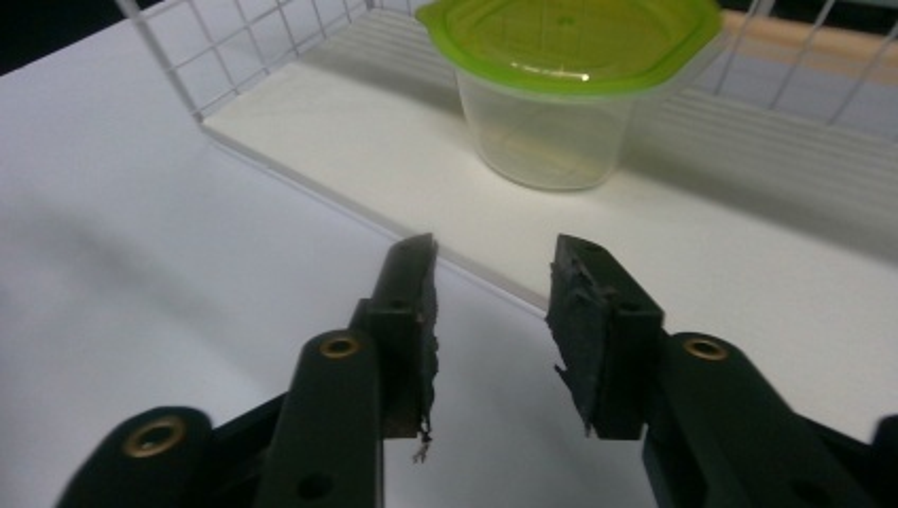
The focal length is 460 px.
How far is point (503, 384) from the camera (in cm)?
16.7
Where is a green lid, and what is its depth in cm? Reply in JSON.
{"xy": [553, 47], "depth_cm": 16.6}
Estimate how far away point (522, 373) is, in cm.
16.9
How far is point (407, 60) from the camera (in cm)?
28.2
